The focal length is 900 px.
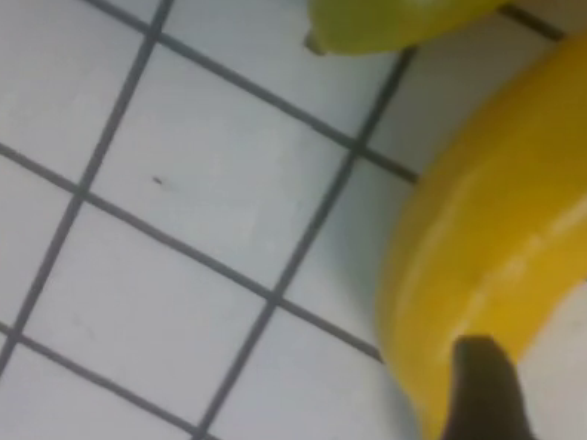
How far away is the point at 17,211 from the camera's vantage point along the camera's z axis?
21.6cm

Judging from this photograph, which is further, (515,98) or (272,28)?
(272,28)

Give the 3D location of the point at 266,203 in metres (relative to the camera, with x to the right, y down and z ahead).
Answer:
(-0.006, -0.004, 0.204)

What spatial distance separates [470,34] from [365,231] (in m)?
0.048

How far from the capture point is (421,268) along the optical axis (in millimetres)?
169

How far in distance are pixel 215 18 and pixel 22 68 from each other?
0.046 metres

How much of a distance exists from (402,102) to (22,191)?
0.091 m

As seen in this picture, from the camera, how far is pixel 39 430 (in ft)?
0.752

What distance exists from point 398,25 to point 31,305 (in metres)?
0.116

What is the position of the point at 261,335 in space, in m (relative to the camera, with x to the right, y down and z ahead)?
(-0.008, 0.027, 0.212)

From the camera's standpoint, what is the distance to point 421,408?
0.187 meters

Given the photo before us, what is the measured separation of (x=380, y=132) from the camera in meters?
0.196

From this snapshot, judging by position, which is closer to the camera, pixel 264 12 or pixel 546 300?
pixel 546 300

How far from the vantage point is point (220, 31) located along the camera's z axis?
19.8 cm

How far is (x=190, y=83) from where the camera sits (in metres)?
0.201

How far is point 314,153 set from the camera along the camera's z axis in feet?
0.655

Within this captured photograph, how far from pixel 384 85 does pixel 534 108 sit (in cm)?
4.4

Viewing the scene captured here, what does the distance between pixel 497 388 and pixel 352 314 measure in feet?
0.356

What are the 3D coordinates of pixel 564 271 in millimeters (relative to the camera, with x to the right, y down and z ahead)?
(50, 10, 163)

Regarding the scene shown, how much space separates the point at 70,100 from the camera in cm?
20.7

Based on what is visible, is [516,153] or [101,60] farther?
[101,60]

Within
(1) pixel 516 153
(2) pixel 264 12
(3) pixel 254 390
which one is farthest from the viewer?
(3) pixel 254 390

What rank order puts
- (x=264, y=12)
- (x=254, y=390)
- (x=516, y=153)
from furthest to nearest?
1. (x=254, y=390)
2. (x=264, y=12)
3. (x=516, y=153)
